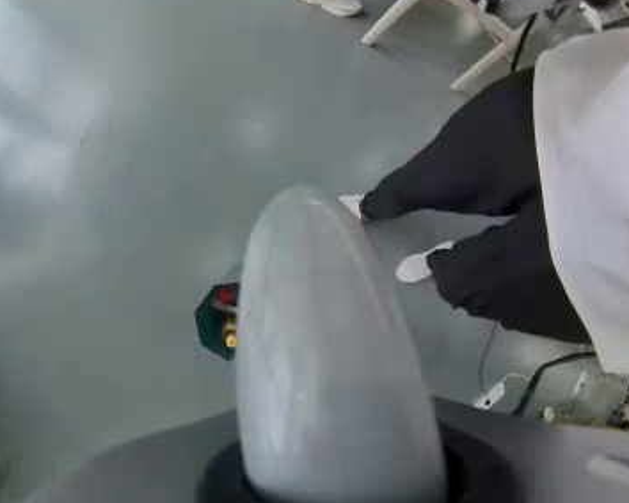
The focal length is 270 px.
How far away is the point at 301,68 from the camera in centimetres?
92.6

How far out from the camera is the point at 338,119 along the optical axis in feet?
3.19

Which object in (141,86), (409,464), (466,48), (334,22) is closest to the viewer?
(409,464)

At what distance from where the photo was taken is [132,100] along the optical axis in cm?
79.5

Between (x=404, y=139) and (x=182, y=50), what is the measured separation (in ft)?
3.05

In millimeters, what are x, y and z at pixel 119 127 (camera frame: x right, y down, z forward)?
(-680, -431, 794)

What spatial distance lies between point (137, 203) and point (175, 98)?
1.264 ft

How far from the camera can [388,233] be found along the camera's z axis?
1.06 metres

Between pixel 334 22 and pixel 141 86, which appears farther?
pixel 334 22

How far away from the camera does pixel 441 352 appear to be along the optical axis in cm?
115.9

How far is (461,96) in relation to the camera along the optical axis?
3.590ft

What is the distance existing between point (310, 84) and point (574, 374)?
2.75m

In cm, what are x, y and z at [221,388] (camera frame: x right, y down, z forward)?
(-35.7, 50.9, 92.3)

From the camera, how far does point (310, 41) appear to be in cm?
92.5

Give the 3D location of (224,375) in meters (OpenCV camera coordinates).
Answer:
(-0.338, 0.457, 0.924)

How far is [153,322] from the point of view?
0.86 meters

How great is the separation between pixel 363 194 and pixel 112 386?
120.4cm

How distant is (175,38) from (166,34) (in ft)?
0.14

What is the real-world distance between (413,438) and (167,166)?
1.00 meters

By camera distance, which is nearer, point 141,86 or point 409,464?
point 409,464

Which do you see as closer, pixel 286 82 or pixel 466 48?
pixel 286 82

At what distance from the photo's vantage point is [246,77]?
0.88 metres

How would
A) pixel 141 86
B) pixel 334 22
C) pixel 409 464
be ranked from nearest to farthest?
1. pixel 409 464
2. pixel 141 86
3. pixel 334 22
